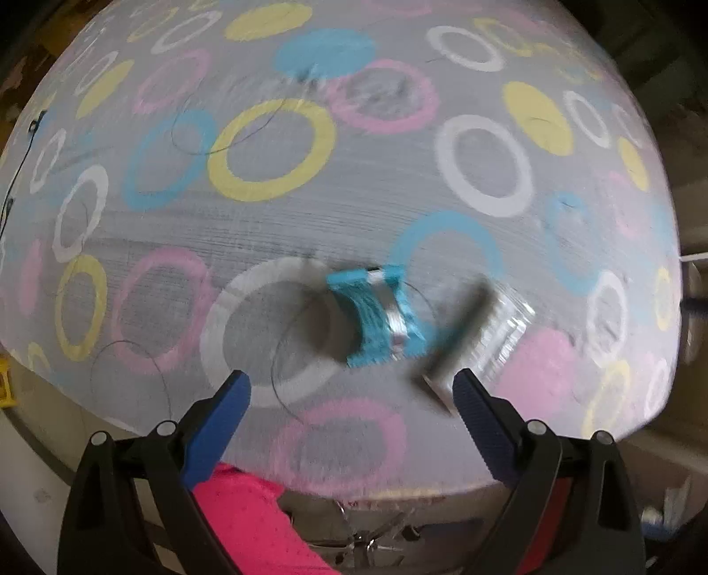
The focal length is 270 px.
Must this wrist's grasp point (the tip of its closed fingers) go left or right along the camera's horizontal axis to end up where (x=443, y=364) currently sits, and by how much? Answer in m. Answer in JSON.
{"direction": "right", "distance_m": 0.065}

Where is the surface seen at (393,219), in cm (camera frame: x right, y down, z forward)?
(3.1, -5.7, 19.1)

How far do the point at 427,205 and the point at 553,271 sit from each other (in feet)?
0.450

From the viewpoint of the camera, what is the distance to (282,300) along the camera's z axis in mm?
181

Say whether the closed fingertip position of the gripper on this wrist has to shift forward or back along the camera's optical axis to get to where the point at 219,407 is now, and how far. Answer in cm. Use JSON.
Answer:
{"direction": "back", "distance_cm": 4.9}

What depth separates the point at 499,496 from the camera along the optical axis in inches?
25.84

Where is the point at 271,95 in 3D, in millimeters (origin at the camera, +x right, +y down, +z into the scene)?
(-71, -182, 187)

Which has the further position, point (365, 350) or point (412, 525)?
point (412, 525)

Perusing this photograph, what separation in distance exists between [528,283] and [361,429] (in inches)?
7.08

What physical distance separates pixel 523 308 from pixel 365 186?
0.529 feet

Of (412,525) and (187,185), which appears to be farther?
(412,525)

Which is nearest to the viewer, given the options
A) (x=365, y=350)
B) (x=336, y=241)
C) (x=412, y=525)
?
(x=365, y=350)

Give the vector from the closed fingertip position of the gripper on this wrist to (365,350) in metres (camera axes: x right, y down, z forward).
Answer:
(0.009, -0.002, 0.036)

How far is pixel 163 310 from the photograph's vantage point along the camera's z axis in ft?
0.565

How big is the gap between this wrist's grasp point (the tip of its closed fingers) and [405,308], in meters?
0.059

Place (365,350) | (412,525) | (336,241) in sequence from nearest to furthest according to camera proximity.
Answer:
(365,350)
(336,241)
(412,525)

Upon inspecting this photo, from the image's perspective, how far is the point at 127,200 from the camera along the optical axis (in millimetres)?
173

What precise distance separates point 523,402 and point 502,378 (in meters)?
0.037

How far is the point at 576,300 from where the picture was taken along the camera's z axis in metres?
0.200

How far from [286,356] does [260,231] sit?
89 millimetres

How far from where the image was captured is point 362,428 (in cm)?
18.1

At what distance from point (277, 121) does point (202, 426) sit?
22.2 cm

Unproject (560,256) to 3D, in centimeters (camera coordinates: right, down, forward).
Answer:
(20.1, -4.0, 20.1)

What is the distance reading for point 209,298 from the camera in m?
0.176

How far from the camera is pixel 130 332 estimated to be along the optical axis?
168mm

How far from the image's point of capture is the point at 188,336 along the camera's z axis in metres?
0.173
